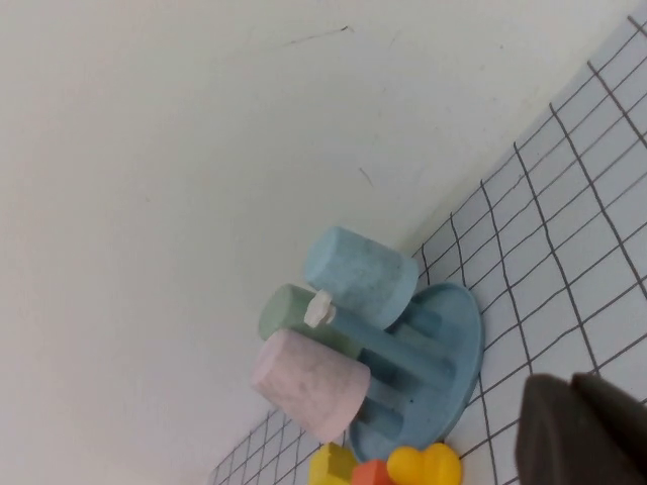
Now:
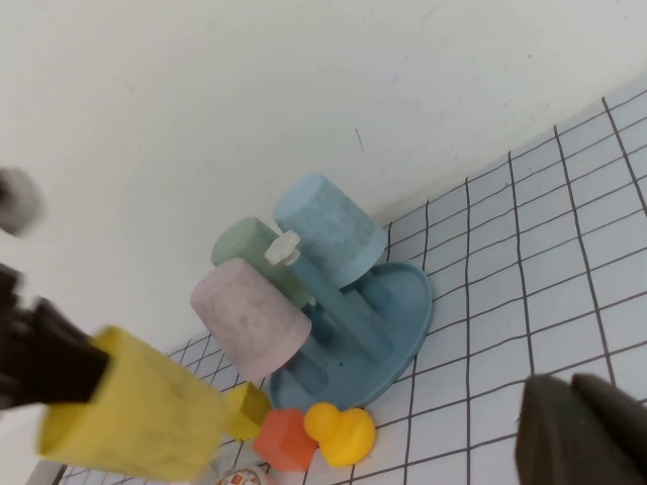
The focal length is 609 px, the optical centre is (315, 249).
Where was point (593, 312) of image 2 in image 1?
[637, 285]
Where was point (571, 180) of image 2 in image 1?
[580, 154]
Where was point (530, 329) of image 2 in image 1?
[581, 319]
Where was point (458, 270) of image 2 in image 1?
[497, 275]
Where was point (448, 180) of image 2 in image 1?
[464, 187]
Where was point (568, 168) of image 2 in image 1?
[574, 142]
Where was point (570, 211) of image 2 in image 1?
[588, 186]
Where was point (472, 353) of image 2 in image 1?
[532, 357]
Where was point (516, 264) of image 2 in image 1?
[550, 255]
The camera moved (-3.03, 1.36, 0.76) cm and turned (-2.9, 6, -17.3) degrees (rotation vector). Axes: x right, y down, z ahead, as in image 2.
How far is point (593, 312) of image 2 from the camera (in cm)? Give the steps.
Match in image 1: (637, 285)
Lens distortion: small
Corrected for the turn = (637, 285) rotated by (2.9, -6, 17.3) degrees = (540, 334)
Shift in x = 540 − 593 = -53 px
Pixels from centre = 540 − 315 = 225 px
Depth = (focal length × move right − pixels from centre × move ahead) / shift = (609 × (-3.03) − 225 × 0.76) / (-53) = (-1845.27 − 171) / (-53) = -2016.27 / (-53) = 38.0 cm
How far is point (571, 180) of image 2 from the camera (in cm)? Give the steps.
Match in image 1: (580, 154)
Lens distortion: small
Corrected for the turn = (580, 154) rotated by (2.9, -6, 17.3) degrees = (529, 198)
Shift in x = 529 − 571 = -42 px
Pixels from centre = 529 − 315 = 214 px
Depth = (focal length × move right − pixels from centre × move ahead) / shift = (609 × (-3.03) − 214 × 0.76) / (-42) = (-1845.27 − 162.64) / (-42) = -2007.91 / (-42) = 47.8 cm
